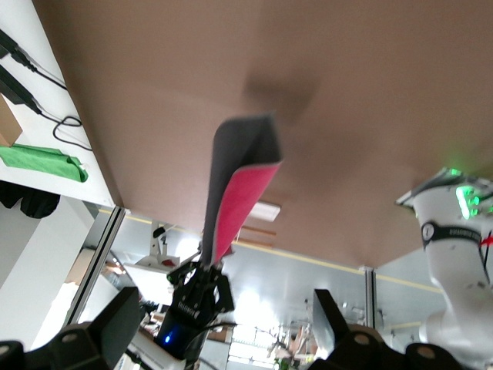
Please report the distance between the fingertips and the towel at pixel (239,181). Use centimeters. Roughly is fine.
~31 cm

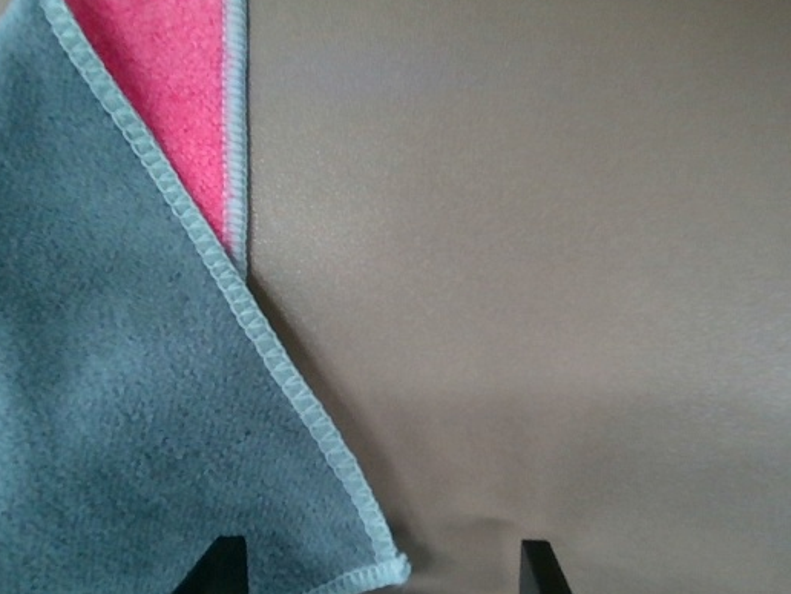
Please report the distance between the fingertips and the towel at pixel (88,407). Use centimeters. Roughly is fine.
~9 cm

